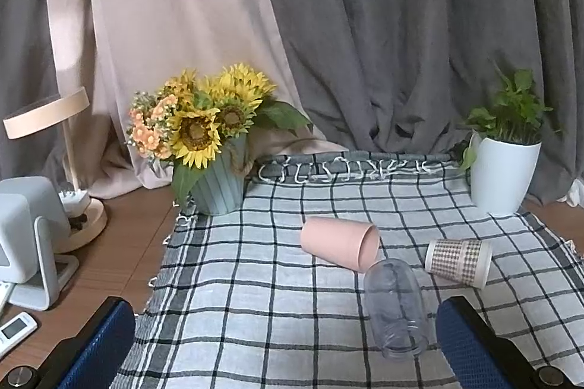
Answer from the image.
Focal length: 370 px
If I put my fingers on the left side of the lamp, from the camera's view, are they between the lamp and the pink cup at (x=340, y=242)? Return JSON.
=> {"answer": "no"}
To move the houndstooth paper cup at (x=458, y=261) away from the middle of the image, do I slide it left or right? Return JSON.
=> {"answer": "right"}
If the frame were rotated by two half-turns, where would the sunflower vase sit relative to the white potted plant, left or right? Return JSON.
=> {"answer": "left"}
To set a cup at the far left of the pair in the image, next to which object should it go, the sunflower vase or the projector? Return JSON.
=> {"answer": "the projector"}
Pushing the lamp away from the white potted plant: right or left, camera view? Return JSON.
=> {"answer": "left"}
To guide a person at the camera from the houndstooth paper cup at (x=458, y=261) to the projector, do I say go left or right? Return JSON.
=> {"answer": "left"}
